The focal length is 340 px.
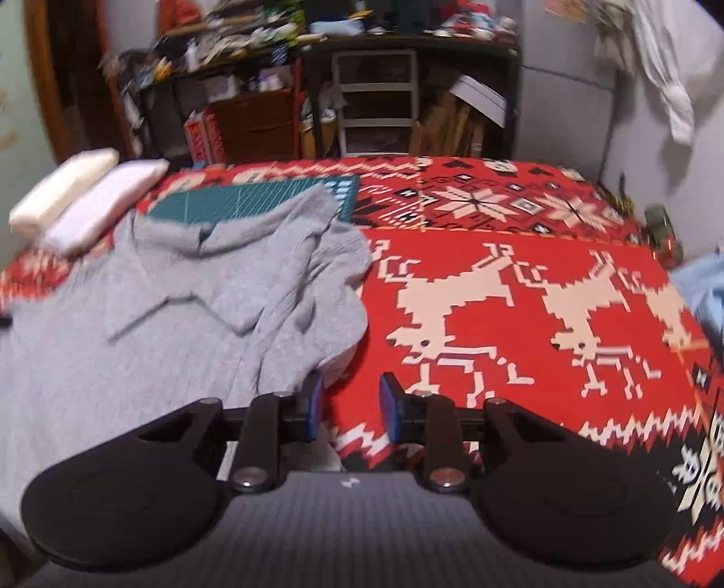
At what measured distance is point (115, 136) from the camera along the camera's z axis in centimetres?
158.5

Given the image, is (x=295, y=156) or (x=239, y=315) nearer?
(x=239, y=315)

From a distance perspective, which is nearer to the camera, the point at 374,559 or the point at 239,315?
the point at 374,559

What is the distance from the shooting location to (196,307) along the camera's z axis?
241 mm

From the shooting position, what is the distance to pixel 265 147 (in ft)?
5.510

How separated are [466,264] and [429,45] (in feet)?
4.707

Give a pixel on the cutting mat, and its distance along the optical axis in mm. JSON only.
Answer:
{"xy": [254, 199], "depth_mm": 391}

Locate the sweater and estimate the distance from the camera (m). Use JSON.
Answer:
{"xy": [181, 308], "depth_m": 0.243}

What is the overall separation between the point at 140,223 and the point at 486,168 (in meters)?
0.437

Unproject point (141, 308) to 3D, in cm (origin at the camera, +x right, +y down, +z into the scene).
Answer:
(-17.8, 0.7, 24.6)

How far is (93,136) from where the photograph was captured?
64.34 inches

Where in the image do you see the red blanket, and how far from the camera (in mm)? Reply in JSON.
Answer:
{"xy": [521, 294], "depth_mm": 227}

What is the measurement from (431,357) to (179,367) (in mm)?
161

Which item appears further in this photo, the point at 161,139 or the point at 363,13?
the point at 161,139

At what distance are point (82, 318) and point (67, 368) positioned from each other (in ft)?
0.205

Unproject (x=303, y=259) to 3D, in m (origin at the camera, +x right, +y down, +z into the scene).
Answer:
(-0.037, -0.031, 0.258)

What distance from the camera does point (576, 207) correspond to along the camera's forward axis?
32.0 centimetres

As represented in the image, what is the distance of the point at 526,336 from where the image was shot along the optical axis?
19.9cm

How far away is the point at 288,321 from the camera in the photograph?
20.9 cm

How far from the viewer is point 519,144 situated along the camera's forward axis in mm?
1294
